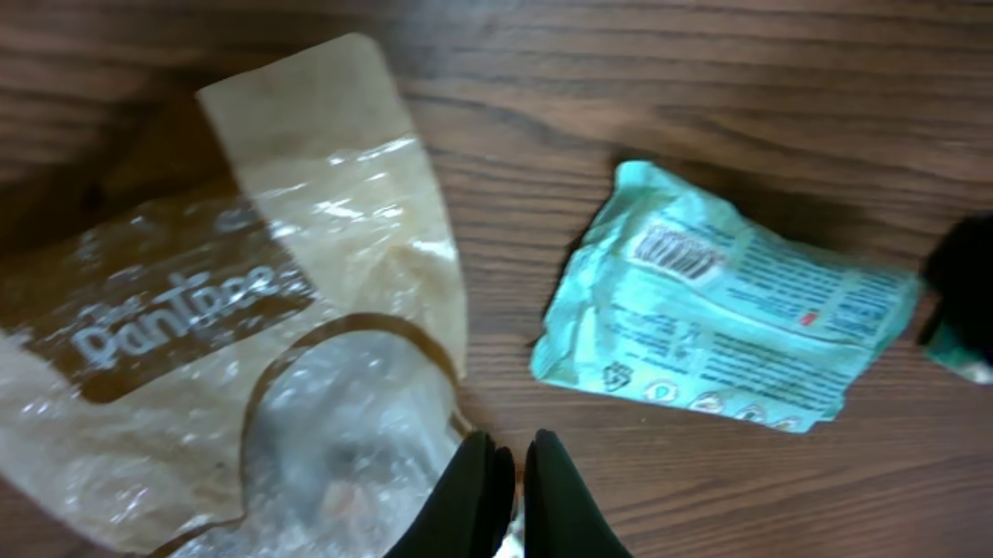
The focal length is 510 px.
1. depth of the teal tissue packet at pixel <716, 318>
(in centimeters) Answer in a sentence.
The camera is separated from the teal tissue packet at pixel <716, 318> by 16.5 centimeters.
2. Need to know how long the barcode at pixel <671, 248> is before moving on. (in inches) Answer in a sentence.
From one end to the other, the barcode at pixel <671, 248> is roughly 1.0 inches.
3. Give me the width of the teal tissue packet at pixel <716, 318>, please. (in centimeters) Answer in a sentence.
In reality, the teal tissue packet at pixel <716, 318> is 6.6 centimeters wide.
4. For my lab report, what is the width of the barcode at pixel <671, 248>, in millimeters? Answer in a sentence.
The width of the barcode at pixel <671, 248> is 12 millimeters.
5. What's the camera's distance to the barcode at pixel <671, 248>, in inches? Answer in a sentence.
The distance from the camera to the barcode at pixel <671, 248> is 6.2 inches.
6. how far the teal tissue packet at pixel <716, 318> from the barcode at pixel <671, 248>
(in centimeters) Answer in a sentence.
distance from the teal tissue packet at pixel <716, 318> to the barcode at pixel <671, 248> is roughly 3.0 centimeters
